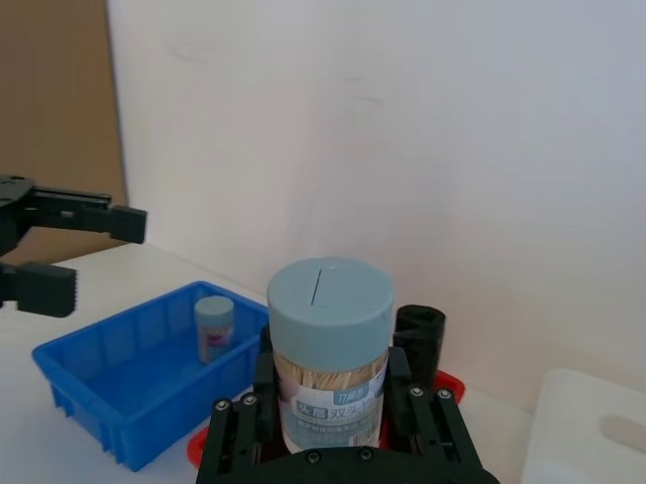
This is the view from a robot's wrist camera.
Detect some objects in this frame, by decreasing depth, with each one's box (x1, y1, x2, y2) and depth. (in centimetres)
1. brown cardboard panel: [0, 0, 125, 263]; 71.9 cm
2. blue plastic basket: [32, 282, 267, 471]; 49.7 cm
3. white plastic container: [522, 370, 646, 484]; 38.6 cm
4. black cylinder: [394, 305, 446, 390]; 36.0 cm
5. red plastic object: [187, 370, 465, 468]; 32.9 cm

